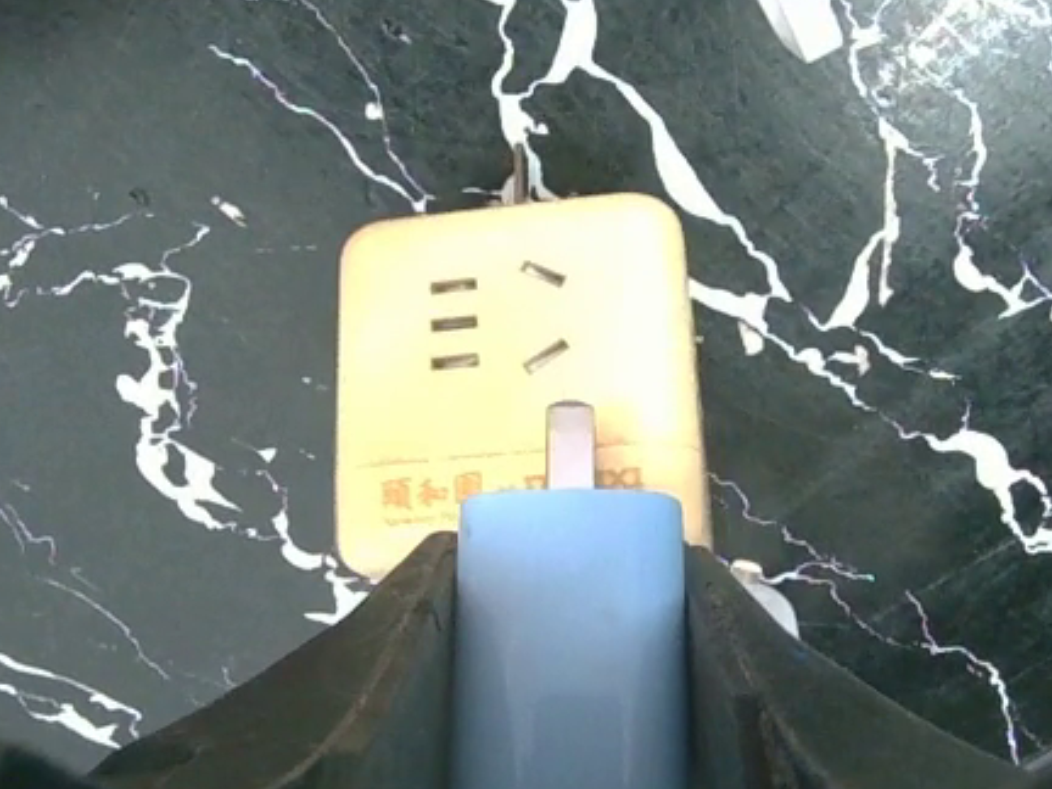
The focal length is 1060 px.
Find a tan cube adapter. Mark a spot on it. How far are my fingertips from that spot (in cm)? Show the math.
Where the fingertips would meet: pixel (568, 561), depth: about 14.9 cm
Tan cube adapter: pixel (515, 305), depth: about 16.2 cm
Forward = object depth - fingertip depth = 16.2 - 14.9 = 1.3 cm
Right of the fingertips: about -0.8 cm
Down from the fingertips: about -3.8 cm
Straight-line distance = sqrt(forward^2 + right^2 + down^2) = sqrt(1.3^2 + (-0.8)^2 + (-3.8)^2) = 4.1 cm
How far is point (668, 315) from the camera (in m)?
0.159
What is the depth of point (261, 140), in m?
0.206
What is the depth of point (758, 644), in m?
0.102
